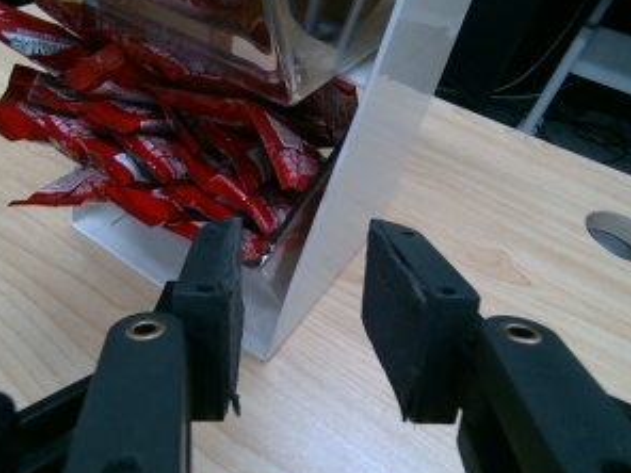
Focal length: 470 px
(1) From the camera's point of view, is the spot at pixel x=627, y=331 or the white stand located at x=365, y=152 farther away?
A) the spot at pixel x=627, y=331
B) the white stand located at x=365, y=152
Solution: A
(2) Looking at this photo, what's the depth of the spot at pixel x=361, y=77?
A) 0.151 metres
B) 0.284 metres
Solution: A
(3) Quick one: depth of the spot at pixel x=350, y=56?
A) 0.089 metres
B) 0.056 metres
C) 0.142 metres
D) 0.035 metres
Solution: C
(4) The red sachets located at x=167, y=160 is how far from the spot at pixel x=333, y=20?
A) 0.033 metres
B) 0.138 metres
C) 0.283 metres
D) 0.068 metres
Solution: D
(5) need distance the white stand located at x=365, y=152 to the spot at pixel x=489, y=452
A) 0.085 metres
B) 0.275 metres
C) 0.186 metres
D) 0.125 metres
Solution: D
(6) Check if the red sachets located at x=167, y=160 is closer to camera than the spot at pixel x=333, y=20.
A) Yes
B) No
Solution: B
